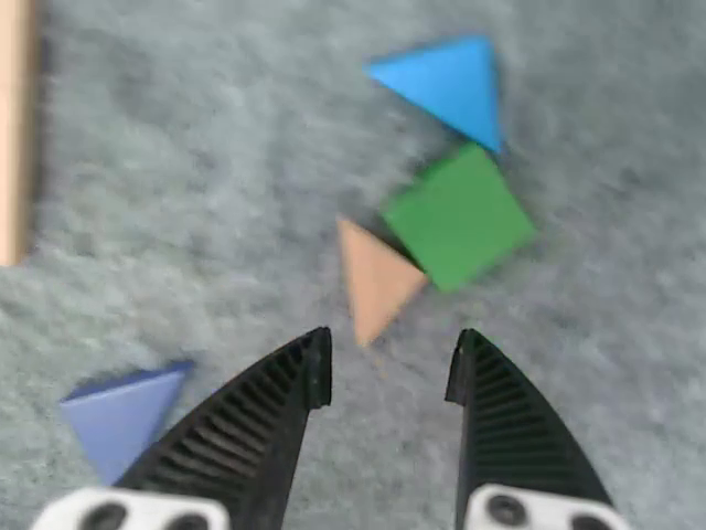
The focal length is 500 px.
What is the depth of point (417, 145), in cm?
15.9
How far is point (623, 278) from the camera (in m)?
0.177
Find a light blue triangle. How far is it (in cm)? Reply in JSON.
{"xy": [447, 77], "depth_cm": 14.5}
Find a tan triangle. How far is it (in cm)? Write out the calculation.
Location: (383, 281)
Edges: (348, 282), (419, 271)
Size in pixels = √((419 - 348)² + (282 - 271)²) = 72 px
Real size ≈ 2.4 cm
Depth = focal length × real size / size in pixels = 500 × 2.4 / 72 = 16.7 cm
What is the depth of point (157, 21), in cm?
14.6
